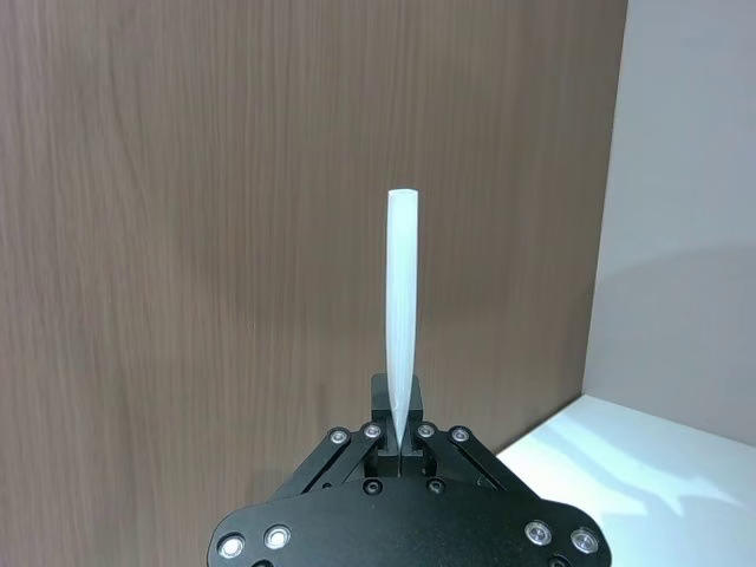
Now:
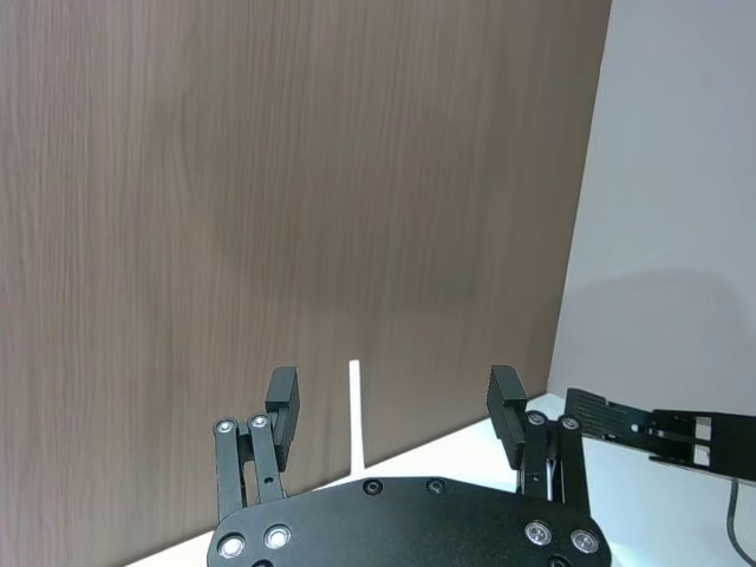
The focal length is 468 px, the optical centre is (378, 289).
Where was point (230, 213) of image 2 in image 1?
[199, 213]
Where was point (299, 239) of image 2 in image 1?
[298, 243]
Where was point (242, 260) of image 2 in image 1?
[222, 279]
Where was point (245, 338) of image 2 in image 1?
[233, 386]
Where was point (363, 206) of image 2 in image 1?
[377, 193]
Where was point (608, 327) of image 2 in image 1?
[650, 318]
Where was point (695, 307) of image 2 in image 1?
out of view
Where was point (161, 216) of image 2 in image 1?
[91, 225]
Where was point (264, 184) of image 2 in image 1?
[244, 170]
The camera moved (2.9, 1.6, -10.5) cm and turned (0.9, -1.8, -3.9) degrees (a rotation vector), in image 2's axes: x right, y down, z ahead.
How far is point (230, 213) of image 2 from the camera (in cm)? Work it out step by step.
Match in image 1: (199, 213)
Lens distortion: small
With the camera's turn undone = (199, 213) rotated by (-0.9, 1.8, 3.9) degrees = (221, 210)
Shift in x = 221 - 230 = -9 px, too small to triangulate
Depth ≈ 35.0 cm
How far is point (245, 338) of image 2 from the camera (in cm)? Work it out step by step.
Match in image 1: (233, 386)
Lens distortion: small
With the camera's turn undone = (233, 386) rotated by (-0.9, 1.8, 3.9) degrees = (242, 383)
Shift in y = 383 - 338 = 45 px
Pixels from centre = 383 - 289 = 94 px
Depth = (focal length * move down - pixels from centre * move ahead) / shift = (468 * 1.6 - 94 * (-10.5)) / 45 = (748.8 - (-987)) / 45 = 1735.8 / 45 = 38.6 cm
